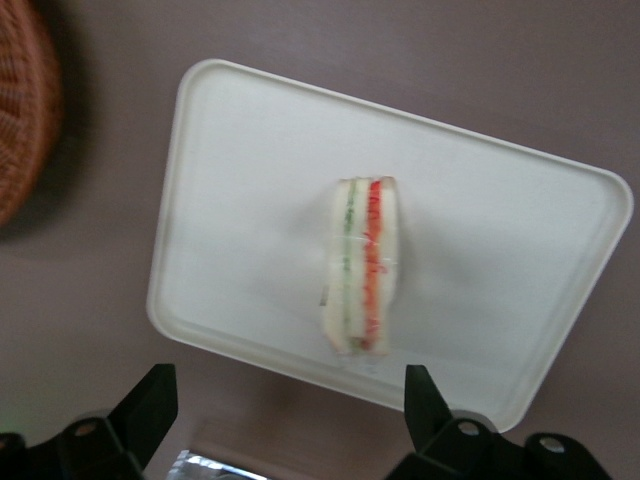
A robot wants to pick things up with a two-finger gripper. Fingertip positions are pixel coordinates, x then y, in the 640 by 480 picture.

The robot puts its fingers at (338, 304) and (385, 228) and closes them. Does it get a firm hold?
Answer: No

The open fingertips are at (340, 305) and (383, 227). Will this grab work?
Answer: No

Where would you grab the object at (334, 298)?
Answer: [[317, 264], [407, 271]]

